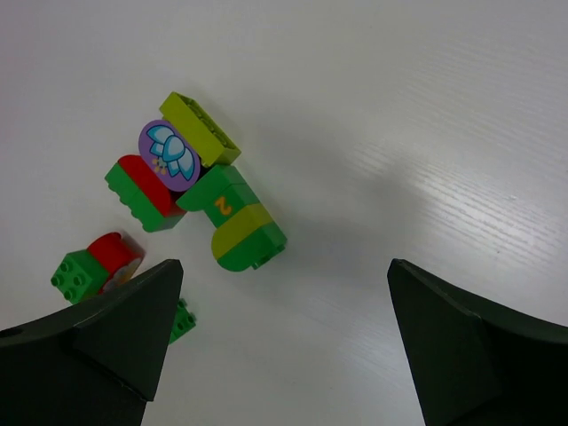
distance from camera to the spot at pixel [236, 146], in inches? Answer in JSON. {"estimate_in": 11.3}
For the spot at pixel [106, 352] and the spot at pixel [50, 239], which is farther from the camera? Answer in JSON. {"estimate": "spot at pixel [50, 239]"}
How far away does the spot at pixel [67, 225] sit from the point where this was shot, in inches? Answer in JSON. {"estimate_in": 13.6}
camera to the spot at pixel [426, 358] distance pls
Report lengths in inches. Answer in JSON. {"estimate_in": 4.4}
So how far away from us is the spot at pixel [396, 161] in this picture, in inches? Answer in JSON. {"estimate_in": 10.1}
